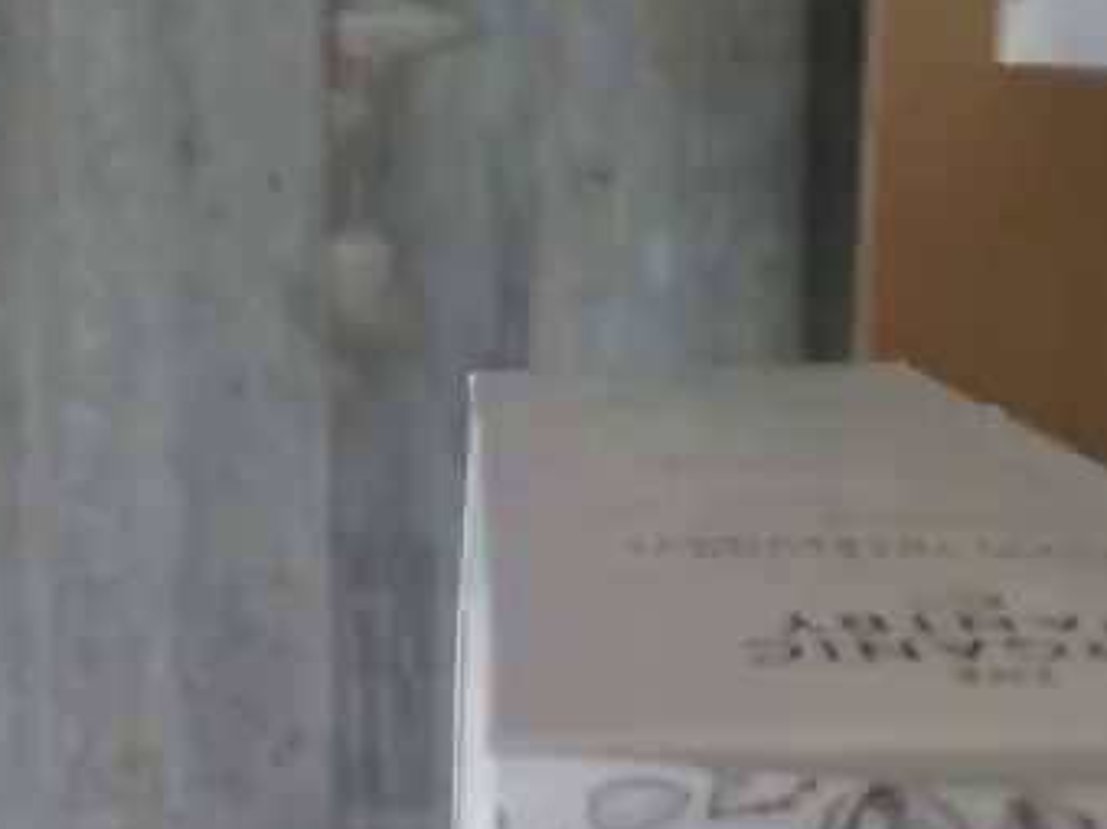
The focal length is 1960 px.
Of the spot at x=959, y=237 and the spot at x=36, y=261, the spot at x=36, y=261 is lower.
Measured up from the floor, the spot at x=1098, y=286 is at 7.1 cm.
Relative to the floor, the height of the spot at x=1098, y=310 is 7.1 cm.
